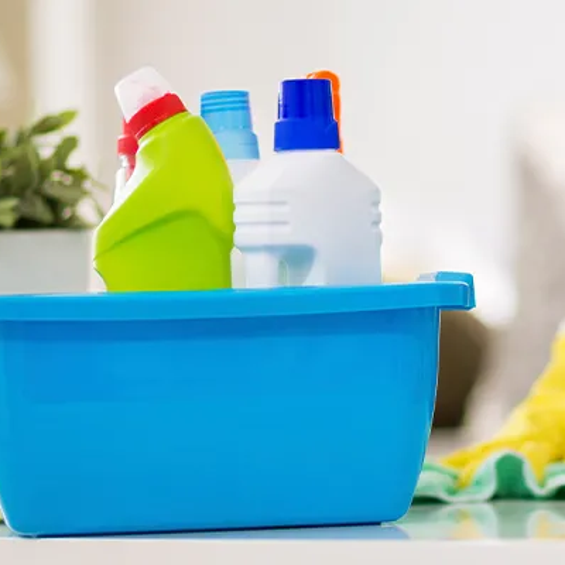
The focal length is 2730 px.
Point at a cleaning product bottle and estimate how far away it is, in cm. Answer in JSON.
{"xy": [165, 199], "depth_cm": 176.4}
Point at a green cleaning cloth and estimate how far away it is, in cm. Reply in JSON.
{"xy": [552, 486], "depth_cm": 207.1}
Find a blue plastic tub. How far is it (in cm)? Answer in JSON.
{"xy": [204, 403], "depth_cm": 172.8}
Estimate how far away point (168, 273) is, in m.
1.76
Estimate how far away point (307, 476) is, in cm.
175.5
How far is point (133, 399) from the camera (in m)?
1.73
